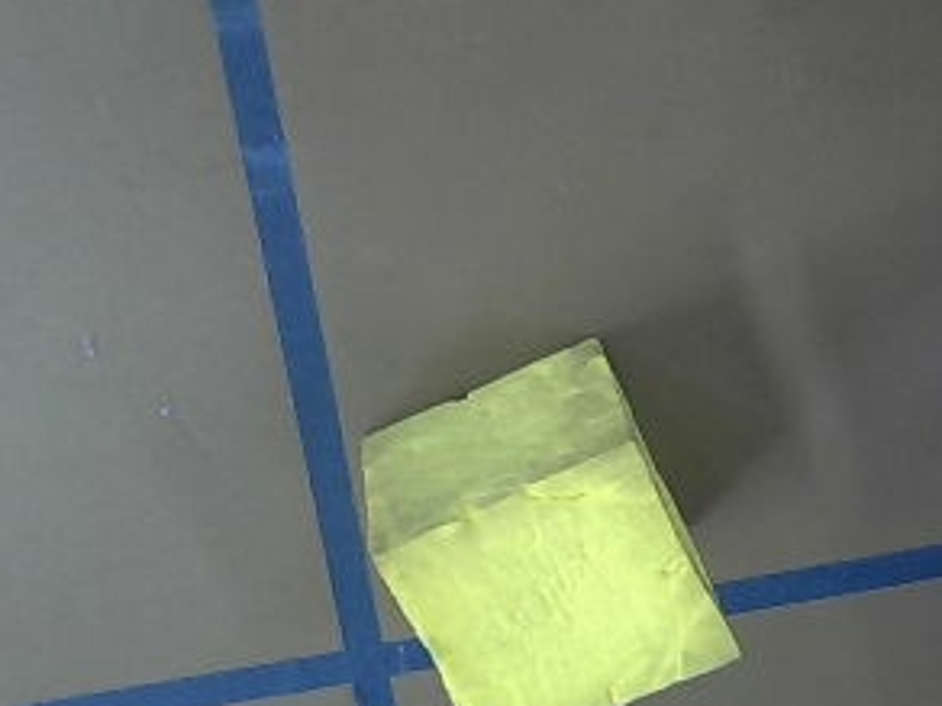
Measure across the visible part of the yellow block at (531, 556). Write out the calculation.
Real size ≈ 6.1 cm
Edge pixels: (401, 613), (670, 496)
Size in pixels = √((670 − 401)² + (613 − 496)²) = 293 px
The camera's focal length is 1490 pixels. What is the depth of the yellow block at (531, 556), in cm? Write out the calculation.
Distance from the camera = focal length × real size / size in pixels = 1490 × 6.1 / 293 = 31.0 cm
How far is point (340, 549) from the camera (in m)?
0.370
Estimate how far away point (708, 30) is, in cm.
33.1
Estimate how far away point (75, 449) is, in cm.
35.3
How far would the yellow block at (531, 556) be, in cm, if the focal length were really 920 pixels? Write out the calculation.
Distance from the camera = focal length × real size / size in pixels = 920 × 6.1 / 293 = 19.2 cm
